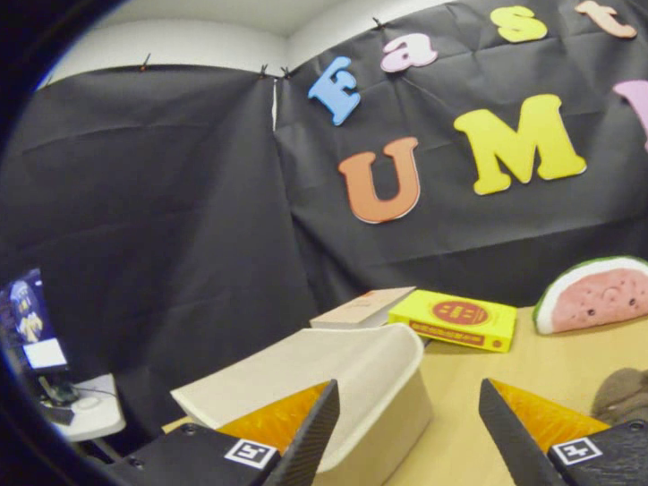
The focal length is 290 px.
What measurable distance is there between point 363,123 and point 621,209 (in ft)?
3.130

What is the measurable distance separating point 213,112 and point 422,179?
0.940m

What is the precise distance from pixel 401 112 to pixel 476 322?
0.837 metres

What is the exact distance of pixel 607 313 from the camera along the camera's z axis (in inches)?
12.82

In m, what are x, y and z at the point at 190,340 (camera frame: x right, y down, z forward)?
(-0.539, 0.392, 0.944)

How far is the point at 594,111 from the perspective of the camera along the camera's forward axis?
0.472 m

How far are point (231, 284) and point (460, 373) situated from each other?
876 millimetres

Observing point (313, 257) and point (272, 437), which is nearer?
point (272, 437)

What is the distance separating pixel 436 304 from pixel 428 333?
0.309 feet

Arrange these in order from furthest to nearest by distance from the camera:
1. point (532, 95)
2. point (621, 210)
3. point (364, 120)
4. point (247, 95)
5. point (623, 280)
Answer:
1. point (247, 95)
2. point (364, 120)
3. point (532, 95)
4. point (621, 210)
5. point (623, 280)

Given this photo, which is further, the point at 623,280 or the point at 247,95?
the point at 247,95

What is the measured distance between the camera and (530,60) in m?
0.567

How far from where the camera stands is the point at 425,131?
861mm

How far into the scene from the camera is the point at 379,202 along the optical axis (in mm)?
1002

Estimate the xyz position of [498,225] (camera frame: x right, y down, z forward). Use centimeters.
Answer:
(50.8, -6.6, 73.5)

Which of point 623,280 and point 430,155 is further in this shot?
point 430,155

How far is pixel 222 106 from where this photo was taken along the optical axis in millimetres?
1079

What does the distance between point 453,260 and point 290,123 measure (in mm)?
949

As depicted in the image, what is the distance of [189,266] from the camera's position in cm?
99.7

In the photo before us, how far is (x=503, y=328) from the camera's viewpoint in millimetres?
455

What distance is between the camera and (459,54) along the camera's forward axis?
722mm

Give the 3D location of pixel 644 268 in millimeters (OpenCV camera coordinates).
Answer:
(592, 49, 283)

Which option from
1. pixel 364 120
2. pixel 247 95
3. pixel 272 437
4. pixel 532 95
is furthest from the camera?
pixel 247 95
